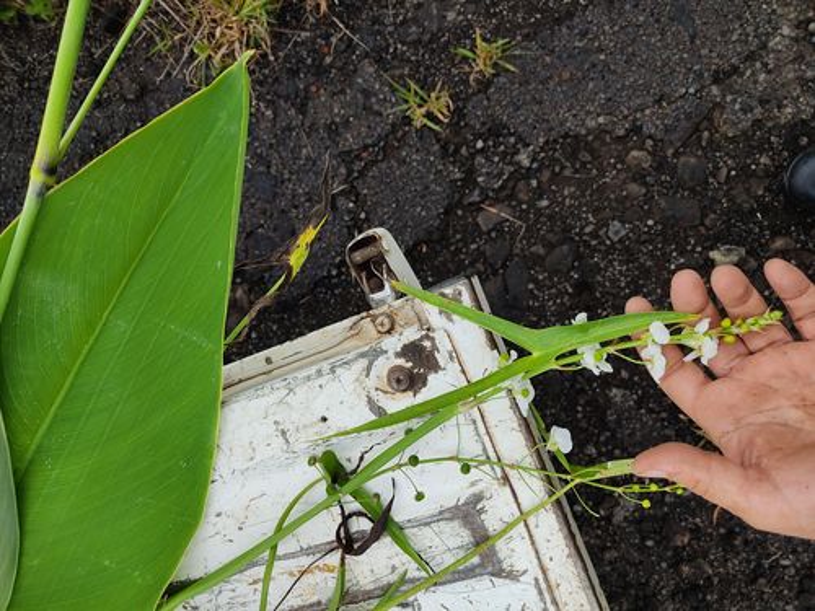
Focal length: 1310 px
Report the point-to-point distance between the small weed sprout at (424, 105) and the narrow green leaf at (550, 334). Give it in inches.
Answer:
~14.6 inches
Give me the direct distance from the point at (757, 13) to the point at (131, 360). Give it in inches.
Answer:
Around 22.0 inches.
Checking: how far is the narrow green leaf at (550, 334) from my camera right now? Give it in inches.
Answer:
The depth is 30.0 inches.
